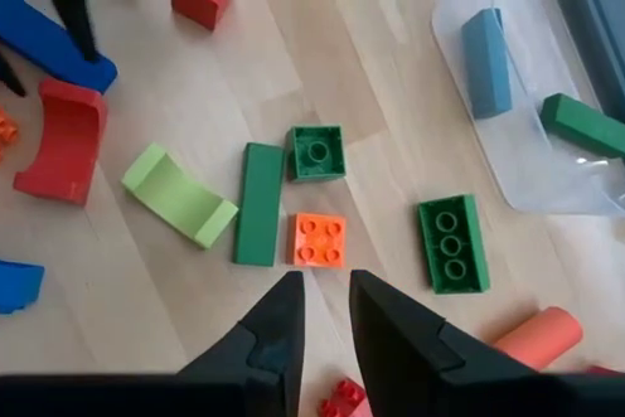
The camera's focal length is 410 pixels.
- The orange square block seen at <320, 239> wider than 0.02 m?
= yep
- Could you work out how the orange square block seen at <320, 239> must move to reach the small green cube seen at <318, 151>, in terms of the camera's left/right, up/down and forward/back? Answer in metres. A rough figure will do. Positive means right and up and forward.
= [0.00, 0.06, 0.01]
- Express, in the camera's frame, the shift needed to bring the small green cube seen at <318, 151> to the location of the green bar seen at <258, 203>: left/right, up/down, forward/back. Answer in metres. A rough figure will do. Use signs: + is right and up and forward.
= [-0.04, -0.03, -0.01]
